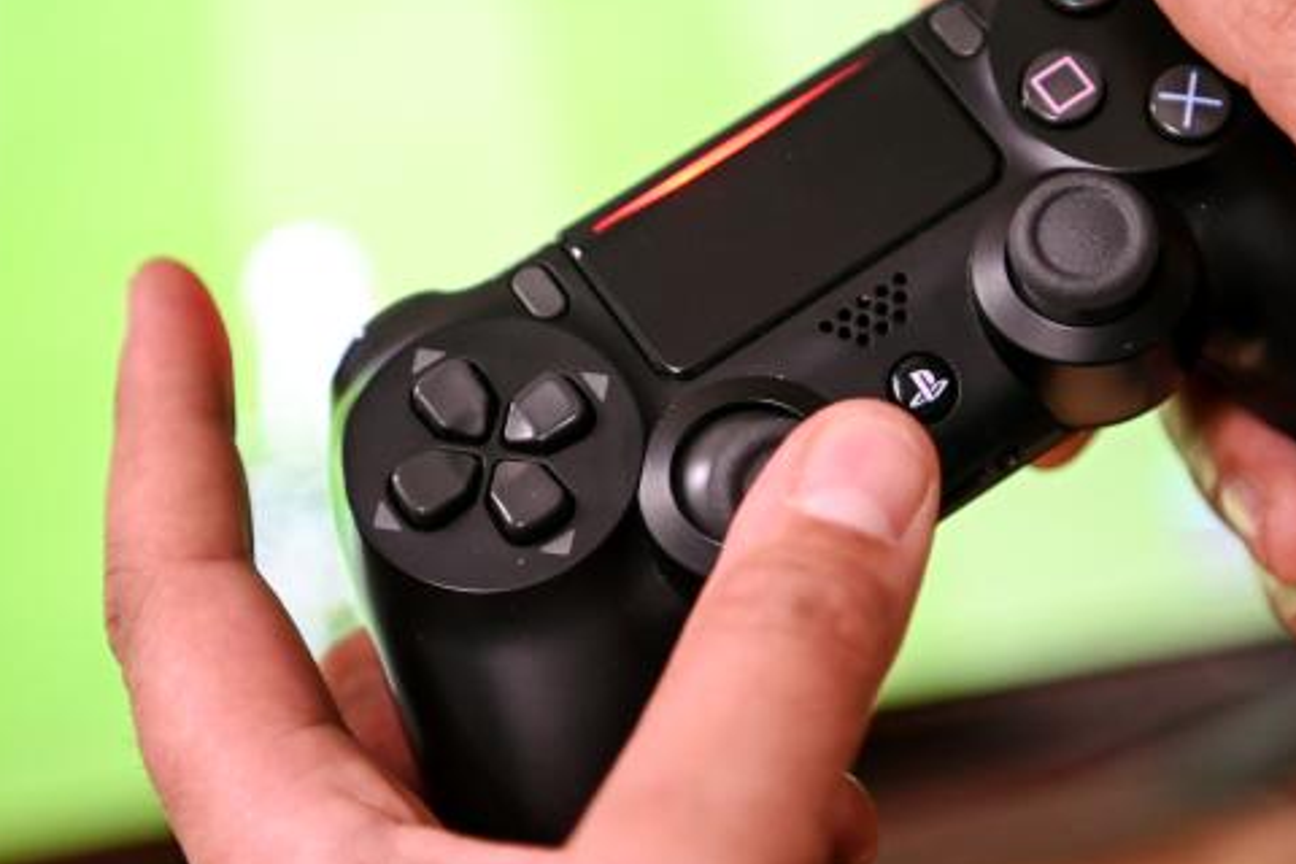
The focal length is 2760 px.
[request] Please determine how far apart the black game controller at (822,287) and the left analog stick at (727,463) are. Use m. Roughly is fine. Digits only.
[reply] 0.03
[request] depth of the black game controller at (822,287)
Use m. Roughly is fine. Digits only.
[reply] 0.39
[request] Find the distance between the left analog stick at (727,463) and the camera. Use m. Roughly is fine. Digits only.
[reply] 0.37
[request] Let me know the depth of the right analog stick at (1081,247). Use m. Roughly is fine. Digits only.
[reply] 0.38
